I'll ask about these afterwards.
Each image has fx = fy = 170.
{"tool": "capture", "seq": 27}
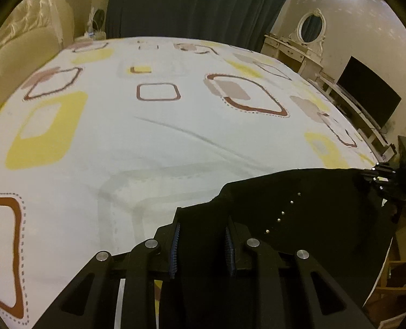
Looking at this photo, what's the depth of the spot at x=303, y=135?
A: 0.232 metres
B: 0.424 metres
B
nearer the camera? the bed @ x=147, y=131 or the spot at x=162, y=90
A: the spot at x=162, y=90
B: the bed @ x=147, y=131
B
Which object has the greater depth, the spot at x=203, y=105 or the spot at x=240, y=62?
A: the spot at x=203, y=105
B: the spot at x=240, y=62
B
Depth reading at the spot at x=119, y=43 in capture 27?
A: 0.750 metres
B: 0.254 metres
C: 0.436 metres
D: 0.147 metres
A
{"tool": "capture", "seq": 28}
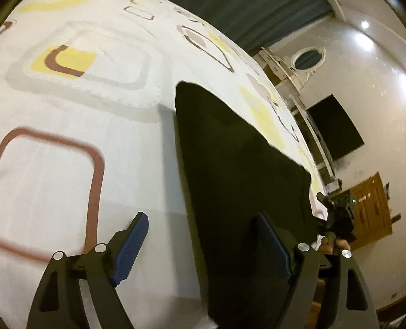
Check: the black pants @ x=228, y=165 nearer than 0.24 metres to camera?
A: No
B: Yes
B
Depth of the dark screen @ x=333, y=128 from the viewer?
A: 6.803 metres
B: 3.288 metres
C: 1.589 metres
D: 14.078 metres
C
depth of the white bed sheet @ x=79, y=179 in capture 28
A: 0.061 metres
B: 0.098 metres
B
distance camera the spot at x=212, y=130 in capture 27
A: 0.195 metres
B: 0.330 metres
B
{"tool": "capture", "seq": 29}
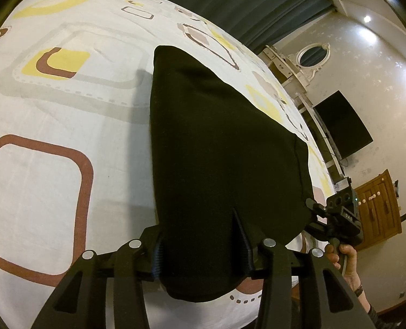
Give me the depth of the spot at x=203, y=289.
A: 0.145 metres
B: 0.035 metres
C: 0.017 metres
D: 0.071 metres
D
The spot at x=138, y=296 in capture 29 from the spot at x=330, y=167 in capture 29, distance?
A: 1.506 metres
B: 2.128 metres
B
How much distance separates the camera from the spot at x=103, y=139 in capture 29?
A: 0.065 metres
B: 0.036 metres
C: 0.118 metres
C
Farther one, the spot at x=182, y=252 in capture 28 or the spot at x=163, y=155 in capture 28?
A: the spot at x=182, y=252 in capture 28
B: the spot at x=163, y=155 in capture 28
B
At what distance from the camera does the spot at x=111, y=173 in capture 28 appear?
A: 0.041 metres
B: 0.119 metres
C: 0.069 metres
B
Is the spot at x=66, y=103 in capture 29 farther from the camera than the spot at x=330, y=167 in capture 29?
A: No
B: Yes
A
